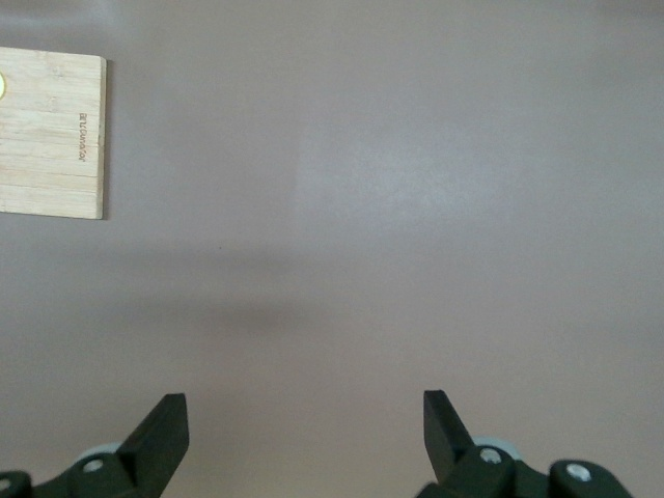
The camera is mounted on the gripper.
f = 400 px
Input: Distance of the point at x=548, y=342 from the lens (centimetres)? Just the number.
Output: 63.1
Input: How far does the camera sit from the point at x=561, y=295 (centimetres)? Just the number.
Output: 62.4
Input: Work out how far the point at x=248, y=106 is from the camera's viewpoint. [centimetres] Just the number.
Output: 60.0
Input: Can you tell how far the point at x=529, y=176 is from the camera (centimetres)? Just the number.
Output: 60.7
